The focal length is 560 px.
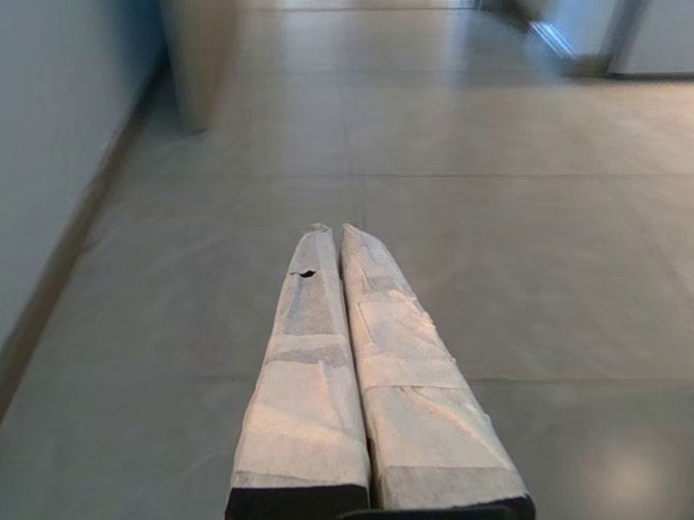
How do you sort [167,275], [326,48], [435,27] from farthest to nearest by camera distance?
[435,27] → [326,48] → [167,275]

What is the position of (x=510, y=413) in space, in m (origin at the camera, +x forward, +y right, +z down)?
(0.894, 0.251, 0.239)

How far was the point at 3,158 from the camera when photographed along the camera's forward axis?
83.8cm

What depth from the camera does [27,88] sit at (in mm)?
919

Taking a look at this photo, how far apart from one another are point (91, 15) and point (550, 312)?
45.37 inches

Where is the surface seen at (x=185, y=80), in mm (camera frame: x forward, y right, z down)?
(1406, -415, -460)

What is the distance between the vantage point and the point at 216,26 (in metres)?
1.626

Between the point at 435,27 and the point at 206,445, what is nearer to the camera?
the point at 206,445

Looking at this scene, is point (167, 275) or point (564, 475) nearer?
point (564, 475)

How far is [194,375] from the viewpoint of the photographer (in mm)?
911

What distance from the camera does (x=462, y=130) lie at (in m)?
1.577

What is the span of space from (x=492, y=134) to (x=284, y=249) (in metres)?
0.731

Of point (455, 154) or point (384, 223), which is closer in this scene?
point (384, 223)

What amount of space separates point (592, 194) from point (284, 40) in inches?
48.74

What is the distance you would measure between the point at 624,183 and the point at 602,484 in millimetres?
819

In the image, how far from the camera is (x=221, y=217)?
1.244 metres

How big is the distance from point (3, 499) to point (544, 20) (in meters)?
2.078

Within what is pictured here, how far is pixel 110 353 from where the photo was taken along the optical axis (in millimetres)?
938

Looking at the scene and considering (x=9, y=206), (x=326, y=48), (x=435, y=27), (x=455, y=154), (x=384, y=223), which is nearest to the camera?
(x=9, y=206)

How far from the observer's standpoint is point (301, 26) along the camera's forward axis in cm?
216.4

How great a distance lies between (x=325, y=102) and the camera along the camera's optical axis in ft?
5.537

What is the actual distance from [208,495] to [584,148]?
1.264 m

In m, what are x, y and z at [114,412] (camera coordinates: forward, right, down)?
(0.848, -0.368, 0.242)
